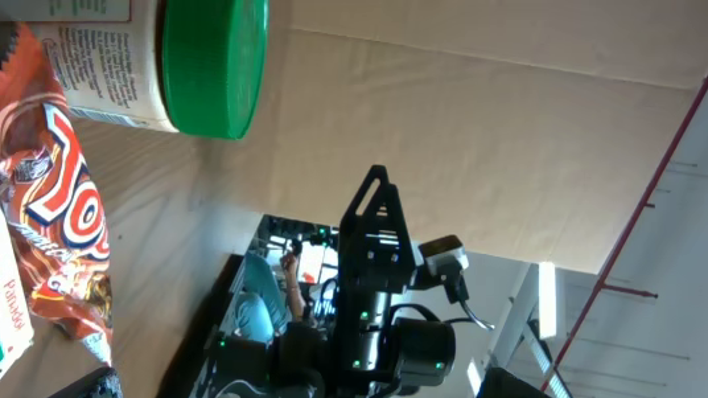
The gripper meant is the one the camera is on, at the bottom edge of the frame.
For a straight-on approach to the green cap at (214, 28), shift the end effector 3 centimeters left and 7 centimeters up.
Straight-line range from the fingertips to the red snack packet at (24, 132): 11 centimeters.
